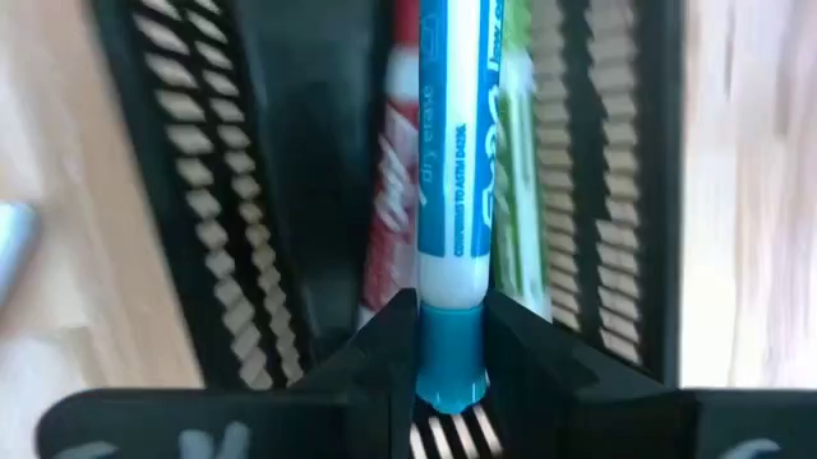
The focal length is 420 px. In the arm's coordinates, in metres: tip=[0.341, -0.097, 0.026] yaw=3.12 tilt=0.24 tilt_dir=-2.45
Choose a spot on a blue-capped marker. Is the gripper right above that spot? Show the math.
Blue-capped marker: pixel (461, 23)
Spot straight below the gripper: (449, 301)
Offset right in the picture ≈ -0.004 m
Offset up in the picture ≈ 0.063 m
Picture right, in the arm's axes = (cos(yaw), sin(yaw)) = (cos(3.12), sin(3.12)) = (-1.000, 0.022)
Picture up, in the arm's axes = (-sin(yaw), cos(yaw)) = (-0.022, -1.000)
Move = offset right * picture right + offset up * picture up = -0.004 * (-1.000, 0.022) + 0.063 * (-0.022, -1.000) = (0.003, -0.063) m
New position = tip + move = (0.341, -0.097) + (0.003, -0.063) = (0.344, -0.160) m
Distance to move = sqrt(0.003^2 + (-0.063)^2) = 0.063 m
Lined up (within 0.02 m)? 0.063 >= 0.02, so no
